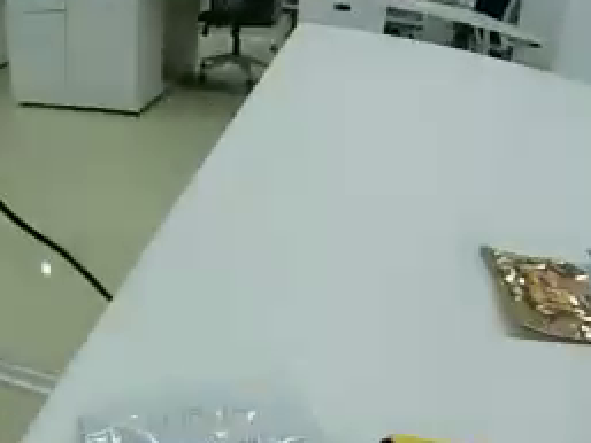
point-to-point distance the gold foil sachet at (548, 294)–the white bench at (415, 196) (metres) = 0.09
measured depth of pixel (582, 76) (metres) = 2.19
viewer distance to pixel (47, 3) (metres) = 2.03
pixel (81, 292) depth (from camera) (metres) = 1.21
distance from camera to the white bench at (415, 196) (metres) = 0.26
